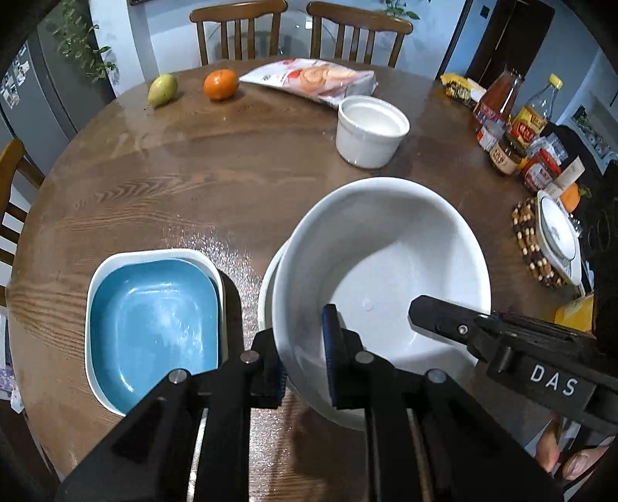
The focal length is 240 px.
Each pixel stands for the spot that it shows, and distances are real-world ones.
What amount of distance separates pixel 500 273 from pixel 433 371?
25.8 cm

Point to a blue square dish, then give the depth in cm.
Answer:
(154, 328), 16.1 cm

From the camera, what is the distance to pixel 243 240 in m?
0.216

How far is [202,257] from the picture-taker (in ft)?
0.579

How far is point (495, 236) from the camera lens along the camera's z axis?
9.90 inches

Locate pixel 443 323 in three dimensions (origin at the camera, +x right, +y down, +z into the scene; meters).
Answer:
(0.067, 0.035, 0.102)

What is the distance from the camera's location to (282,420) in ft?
0.502

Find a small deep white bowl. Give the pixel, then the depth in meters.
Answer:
[368,131], 0.210 meters

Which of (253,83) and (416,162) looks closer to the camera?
(416,162)

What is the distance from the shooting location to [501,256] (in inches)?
9.41

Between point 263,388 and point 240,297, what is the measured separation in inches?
5.27

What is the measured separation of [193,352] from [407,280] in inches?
6.51

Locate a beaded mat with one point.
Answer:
[530, 248]

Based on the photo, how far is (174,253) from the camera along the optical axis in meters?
0.174

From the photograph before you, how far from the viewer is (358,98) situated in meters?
0.243

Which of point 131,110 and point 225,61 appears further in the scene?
point 225,61

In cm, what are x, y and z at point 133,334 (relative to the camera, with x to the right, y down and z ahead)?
(-15.4, 7.1, 15.6)

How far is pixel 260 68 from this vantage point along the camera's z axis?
0.360 meters

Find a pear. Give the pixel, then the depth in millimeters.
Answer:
(162,89), 284 millimeters

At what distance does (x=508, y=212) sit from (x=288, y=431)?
0.416m

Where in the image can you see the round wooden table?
(192, 178)

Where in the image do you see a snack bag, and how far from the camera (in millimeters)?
(309,78), 289 millimeters

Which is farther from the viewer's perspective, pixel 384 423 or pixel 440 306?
pixel 440 306
